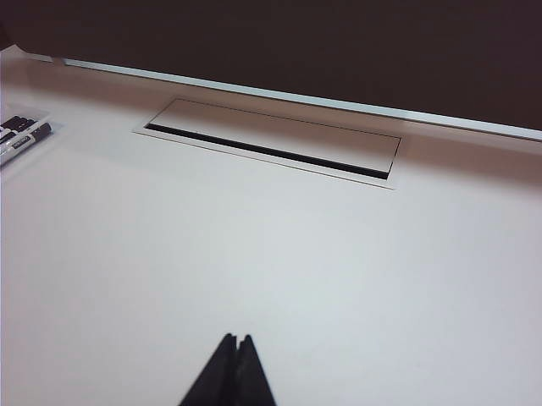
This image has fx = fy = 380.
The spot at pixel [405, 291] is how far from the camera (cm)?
36.2 cm.

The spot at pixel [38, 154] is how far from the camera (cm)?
56.3 cm.

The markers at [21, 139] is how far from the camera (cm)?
56.5 cm.

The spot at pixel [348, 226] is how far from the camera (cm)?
42.4 cm.

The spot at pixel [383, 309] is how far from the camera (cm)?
35.0 cm.

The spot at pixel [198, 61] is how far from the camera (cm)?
62.2 cm.

